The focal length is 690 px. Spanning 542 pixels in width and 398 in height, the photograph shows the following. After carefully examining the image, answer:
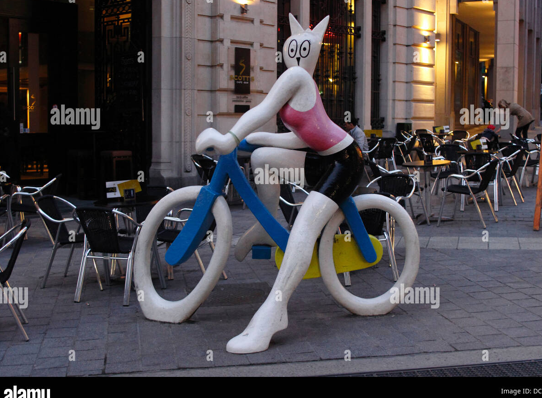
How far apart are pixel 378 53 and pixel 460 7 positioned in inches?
388

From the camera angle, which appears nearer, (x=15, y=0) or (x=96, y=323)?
(x=96, y=323)

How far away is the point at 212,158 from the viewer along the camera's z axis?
13420 millimetres

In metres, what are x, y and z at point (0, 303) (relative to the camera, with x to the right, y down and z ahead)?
(-2.36, 0.91, 6.03)

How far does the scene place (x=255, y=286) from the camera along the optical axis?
6.66 metres

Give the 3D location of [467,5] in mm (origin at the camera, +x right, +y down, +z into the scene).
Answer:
(7662, -7545, 26746)

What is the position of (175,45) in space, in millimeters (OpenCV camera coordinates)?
(-1808, -2920, 13106)

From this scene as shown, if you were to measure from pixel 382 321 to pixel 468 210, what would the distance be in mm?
6593

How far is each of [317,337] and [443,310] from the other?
1316 mm

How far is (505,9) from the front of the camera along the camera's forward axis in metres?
25.8

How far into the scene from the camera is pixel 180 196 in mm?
5478

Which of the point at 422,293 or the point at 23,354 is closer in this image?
the point at 23,354

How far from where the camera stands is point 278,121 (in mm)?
15818

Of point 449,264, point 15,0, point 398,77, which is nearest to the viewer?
point 449,264

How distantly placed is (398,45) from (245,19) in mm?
6457

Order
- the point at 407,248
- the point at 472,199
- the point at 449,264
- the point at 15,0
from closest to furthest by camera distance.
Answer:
1. the point at 407,248
2. the point at 449,264
3. the point at 472,199
4. the point at 15,0

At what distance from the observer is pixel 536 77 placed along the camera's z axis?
126 ft

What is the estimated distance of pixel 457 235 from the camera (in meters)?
9.27

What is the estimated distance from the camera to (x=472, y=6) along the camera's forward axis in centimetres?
2699

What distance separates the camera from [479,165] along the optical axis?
449 inches

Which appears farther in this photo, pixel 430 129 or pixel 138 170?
pixel 430 129

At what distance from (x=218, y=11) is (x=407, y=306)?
9.19 metres

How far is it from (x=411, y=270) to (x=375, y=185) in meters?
8.94
